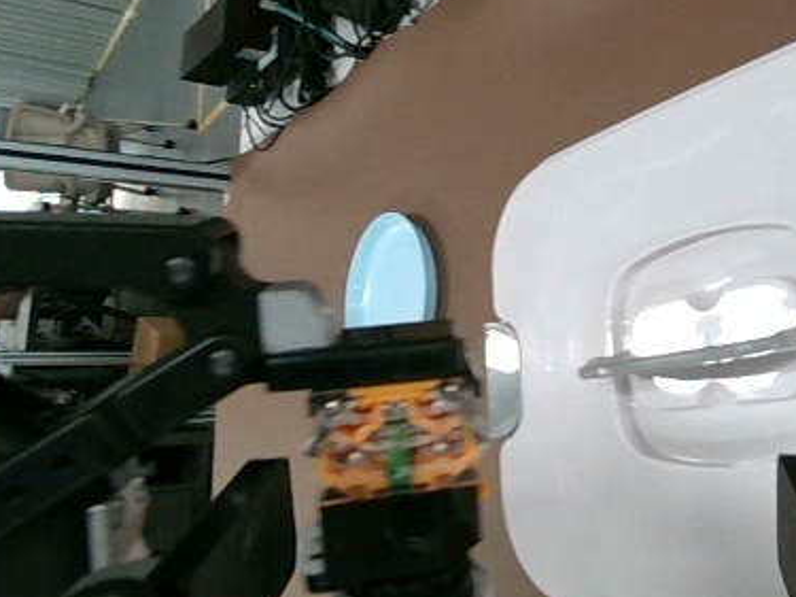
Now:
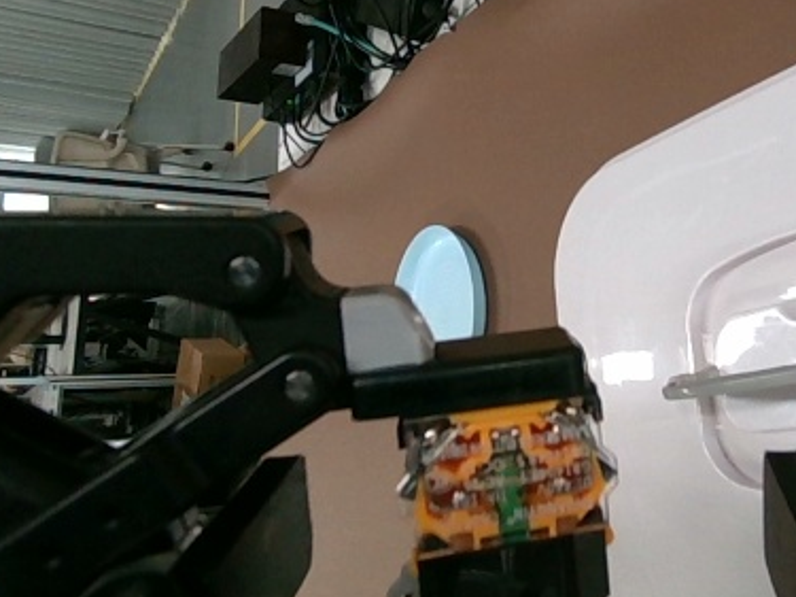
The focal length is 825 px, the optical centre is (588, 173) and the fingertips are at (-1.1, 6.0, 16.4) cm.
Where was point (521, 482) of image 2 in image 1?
[408, 445]
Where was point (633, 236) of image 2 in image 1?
[562, 230]
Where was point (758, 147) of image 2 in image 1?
[674, 153]
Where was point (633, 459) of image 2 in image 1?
[555, 432]
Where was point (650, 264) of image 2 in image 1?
[577, 256]
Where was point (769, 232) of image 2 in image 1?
[680, 231]
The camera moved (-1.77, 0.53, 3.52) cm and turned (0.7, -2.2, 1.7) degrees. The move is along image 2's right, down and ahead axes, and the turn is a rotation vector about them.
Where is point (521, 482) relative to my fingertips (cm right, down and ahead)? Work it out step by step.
In image 1: (408, 445)
Lens distortion: small
Corrected for the turn = (408, 445) rotated by (-0.7, 2.2, -1.7) degrees = (448, 459)
Parallax in x = 448 − 521 = -73 px
Pixels from centre = 448 − 588 = -140 px
Depth = (focal length × move right − pixels from centre × move ahead) / parallax = (825 × (-1.77) − (-140) × 3.52) / (-73) = (-1460.25 − (-492.8)) / (-73) = -967.45 / (-73) = 13.3 cm
Right of the camera = (x − centre x) × depth / focal length = (521 − 588) × 13.3 / 825 = -1.1 cm
Down from the camera = (y − centre y) × depth / focal length = (482 − 173) × 13.3 / 825 = 5.0 cm
From the fingertips = (right, down, depth) − fingertips = (-1.1, 5.0, 13.3) − (-1.1, 6.0, 16.4) = (0.0, -1.0, -3.1) cm
Between the fingers? maybe
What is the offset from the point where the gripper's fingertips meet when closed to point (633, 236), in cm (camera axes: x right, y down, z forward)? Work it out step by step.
In image 1: (562, 230)
Lens distortion: small
Corrected for the turn = (562, 230) rotated by (-0.7, 2.2, -1.7) degrees = (596, 240)
Parallax in x = 596 − 633 = -37 px
Pixels from centre = 596 − 588 = 8 px
Depth = (focal length × move right − pixels from centre × move ahead) / parallax = (825 × (-1.77) − 8 × 3.52) / (-37) = (-1460.25 − 28.16) / (-37) = -1488.41 / (-37) = 40.2 cm
Right of the camera = (x − centre x) × depth / focal length = (633 − 588) × 40.2 / 825 = 2.2 cm
Down from the camera = (y − centre y) × depth / focal length = (236 − 173) × 40.2 / 825 = 3.1 cm
From the fingertips = (right, down, depth) − fingertips = (2.2, 3.1, 40.2) − (-1.1, 6.0, 16.4) = (3.3, -2.9, 23.8) cm
Between the fingers? no
